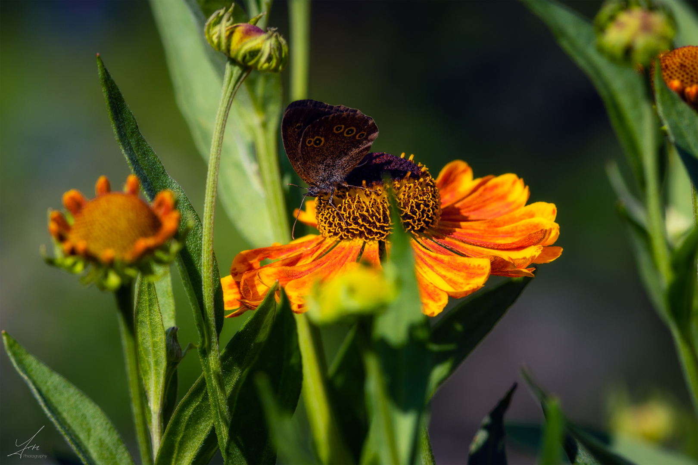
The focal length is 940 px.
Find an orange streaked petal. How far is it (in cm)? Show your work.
Pixel: (271, 254)
Edges: (230, 267), (326, 237)
Apparent span = √((326 − 230)² + (267 − 237)²) = 101 px
Real span ≈ 1.9 cm
Depth = focal length × real span / apparent span = 940 × 1.9 / 101 = 17.7 cm
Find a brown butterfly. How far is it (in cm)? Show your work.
Pixel: (326, 143)
Edges: (320, 102), (333, 204)
Apparent span = √((333 − 320)² + (204 − 102)²) = 103 px
Real span ≈ 2.1 cm
Depth = focal length × real span / apparent span = 940 × 2.1 / 103 = 19.2 cm
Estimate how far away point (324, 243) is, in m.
0.185
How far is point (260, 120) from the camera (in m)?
0.184
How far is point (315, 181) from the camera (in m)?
0.191
